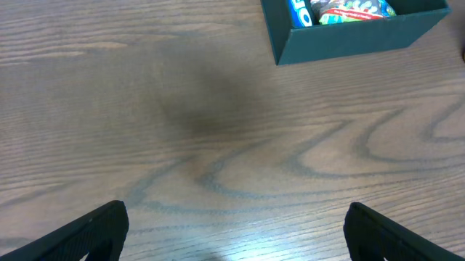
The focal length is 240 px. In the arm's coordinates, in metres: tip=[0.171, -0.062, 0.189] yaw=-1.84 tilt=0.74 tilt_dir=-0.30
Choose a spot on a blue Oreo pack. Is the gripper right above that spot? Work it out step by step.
Blue Oreo pack: pixel (302, 15)
Going straight down, the gripper lands at: (227, 204)
Error right in the image: about 0.092 m
Error up in the image: about 0.237 m
Image right, in the arm's axes = (cos(yaw), sin(yaw)) = (cos(-1.84), sin(-1.84)) = (-0.266, -0.964)
Image up, in the arm's axes = (-sin(yaw), cos(yaw)) = (0.964, -0.266)
Move = error right * image right + error up * image up = 0.092 * (-0.266, -0.964) + 0.237 * (0.964, -0.266) = (0.204, -0.152) m
Target = tip + move = (0.171, -0.062) + (0.204, -0.152) = (0.375, -0.214) m
Length of the move = sqrt(0.204^2 + (-0.152)^2) = 0.254 m
Lined up (within 0.02 m)? 0.254 >= 0.02, so no
